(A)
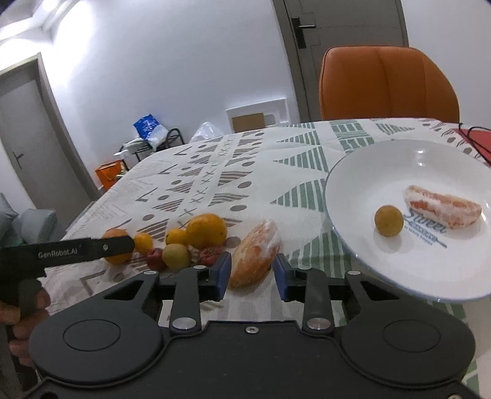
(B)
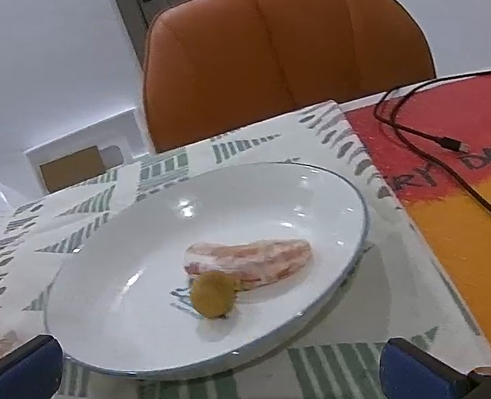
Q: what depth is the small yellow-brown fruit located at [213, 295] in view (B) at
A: 284 mm.
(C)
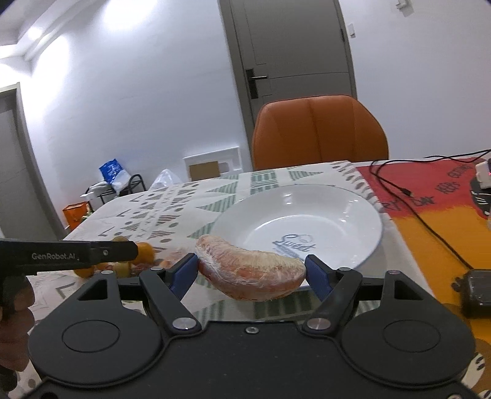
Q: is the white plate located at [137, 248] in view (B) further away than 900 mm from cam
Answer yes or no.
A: No.
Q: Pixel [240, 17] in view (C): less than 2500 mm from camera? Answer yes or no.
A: Yes.
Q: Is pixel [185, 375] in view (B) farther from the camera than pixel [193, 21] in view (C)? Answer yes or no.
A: No.
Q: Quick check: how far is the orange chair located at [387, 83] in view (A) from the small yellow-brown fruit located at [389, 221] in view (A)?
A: 620 mm.
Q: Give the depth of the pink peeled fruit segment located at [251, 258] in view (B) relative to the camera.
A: 297 mm.
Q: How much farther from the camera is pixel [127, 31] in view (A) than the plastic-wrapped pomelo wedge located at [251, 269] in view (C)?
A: 1185 mm.
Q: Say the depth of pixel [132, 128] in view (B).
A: 1766 mm.
